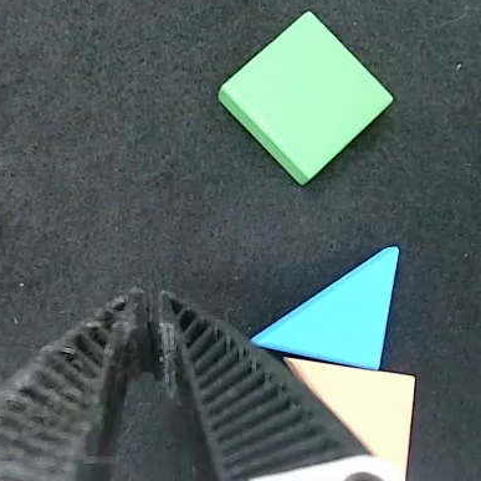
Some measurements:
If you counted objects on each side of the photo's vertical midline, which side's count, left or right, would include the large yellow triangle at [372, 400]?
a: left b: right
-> b
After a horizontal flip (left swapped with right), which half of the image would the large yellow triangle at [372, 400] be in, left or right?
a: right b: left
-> b
